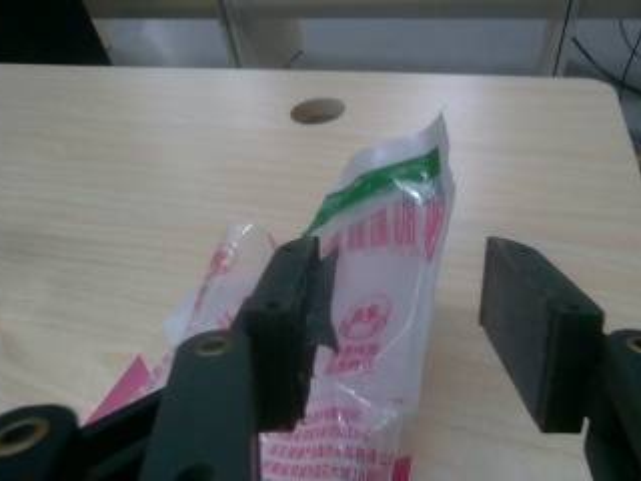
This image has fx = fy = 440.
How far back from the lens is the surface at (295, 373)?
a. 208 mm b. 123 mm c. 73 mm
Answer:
c
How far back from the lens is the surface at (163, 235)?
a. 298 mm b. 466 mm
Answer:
a
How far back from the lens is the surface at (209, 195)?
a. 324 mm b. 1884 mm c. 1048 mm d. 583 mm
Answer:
a
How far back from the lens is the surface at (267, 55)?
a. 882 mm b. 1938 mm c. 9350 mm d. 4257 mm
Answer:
b
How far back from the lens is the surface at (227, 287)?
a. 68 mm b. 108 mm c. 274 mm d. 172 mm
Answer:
d
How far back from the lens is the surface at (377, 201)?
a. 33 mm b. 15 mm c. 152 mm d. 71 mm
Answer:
c
